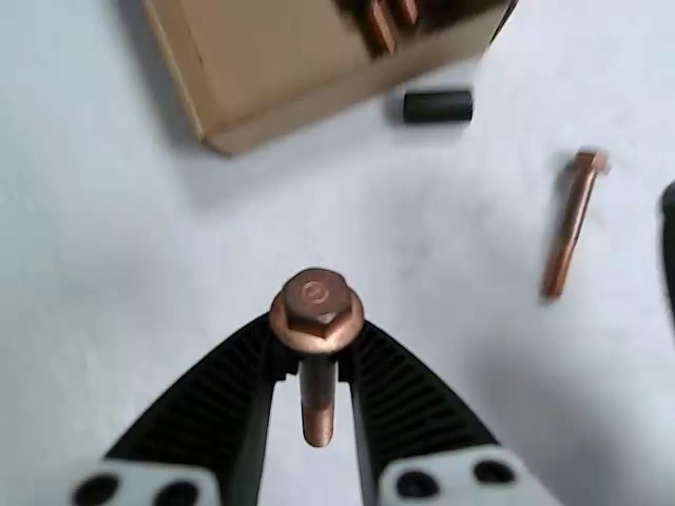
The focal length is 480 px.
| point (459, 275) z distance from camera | 10.3 inches |
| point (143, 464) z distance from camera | 3.1 inches |
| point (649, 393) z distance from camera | 10.1 inches |
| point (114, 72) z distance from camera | 10.6 inches |
